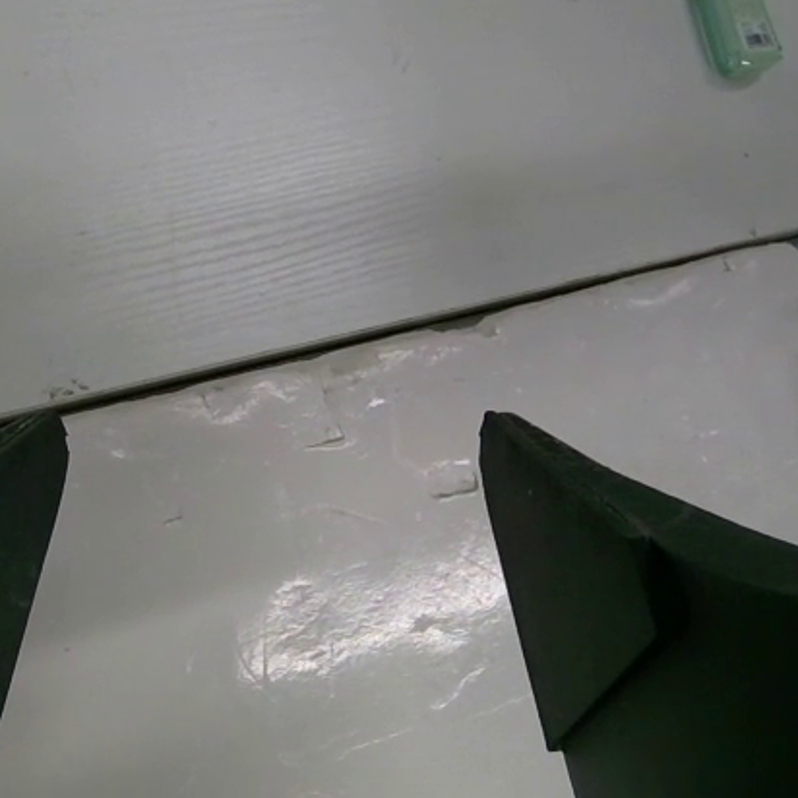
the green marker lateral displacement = Right: 186mm
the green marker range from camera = 310mm
